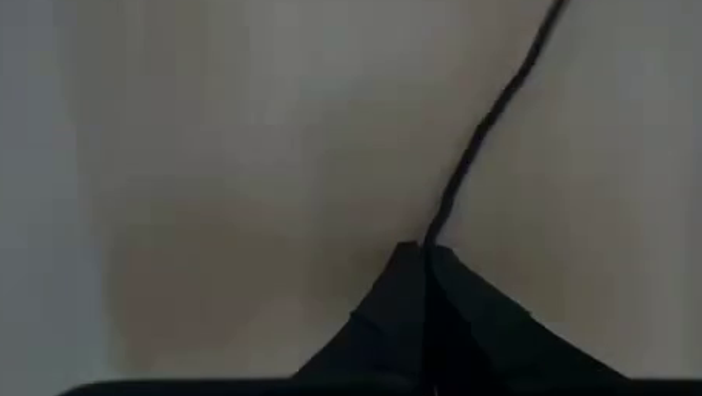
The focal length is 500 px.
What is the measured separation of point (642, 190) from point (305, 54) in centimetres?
7.2

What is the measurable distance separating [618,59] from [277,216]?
7.4 cm

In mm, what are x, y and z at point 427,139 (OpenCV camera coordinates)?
(15, -12, 98)

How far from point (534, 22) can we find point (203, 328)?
9.1 centimetres

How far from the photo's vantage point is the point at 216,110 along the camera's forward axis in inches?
3.94

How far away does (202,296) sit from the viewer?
105 millimetres

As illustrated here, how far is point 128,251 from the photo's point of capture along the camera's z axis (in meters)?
0.105

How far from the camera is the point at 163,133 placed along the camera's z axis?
0.333 ft

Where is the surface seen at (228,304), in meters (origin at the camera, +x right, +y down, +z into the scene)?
(-0.025, 0.022, 0.105)

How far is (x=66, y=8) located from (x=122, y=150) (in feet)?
0.097

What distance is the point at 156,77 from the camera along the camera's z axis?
100 millimetres

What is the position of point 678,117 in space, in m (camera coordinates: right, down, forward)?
(0.064, -0.016, 0.094)

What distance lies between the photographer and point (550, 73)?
0.095 metres

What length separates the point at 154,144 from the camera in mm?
102

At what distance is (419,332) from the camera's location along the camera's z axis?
6.8cm

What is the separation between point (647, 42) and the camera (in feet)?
0.304

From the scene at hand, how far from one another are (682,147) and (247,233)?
0.089 meters

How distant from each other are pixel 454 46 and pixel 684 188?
5.4 cm
